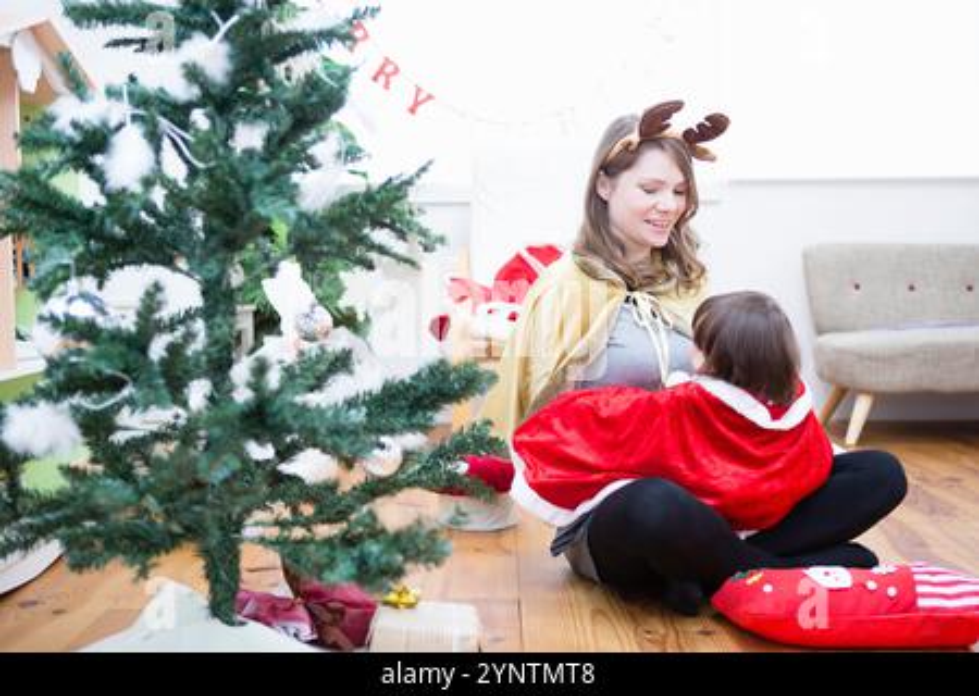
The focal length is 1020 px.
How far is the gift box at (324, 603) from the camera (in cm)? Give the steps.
Edges: (283, 576), (377, 606)
True size ≈ 11.9 cm
Apparent size = √((377 − 283)² + (606 − 576)²) = 99 px
Distance from the camera = focal length × true size / apparent size = 1020 × 11.9 / 99 = 122.6 cm
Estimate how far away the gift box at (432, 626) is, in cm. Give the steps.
Edges: (371, 626), (481, 626)
True size ≈ 12.1 cm
Apparent size = 481 − 371 = 110 px
Distance from the camera = focal length × true size / apparent size = 1020 × 12.1 / 110 = 112.2 cm
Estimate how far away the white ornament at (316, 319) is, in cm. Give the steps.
Edges: (315, 301), (315, 342)
True size ≈ 5.1 cm
Apparent size = 342 − 301 = 41 px
Distance from the camera = focal length × true size / apparent size = 1020 × 5.1 / 41 = 126.9 cm
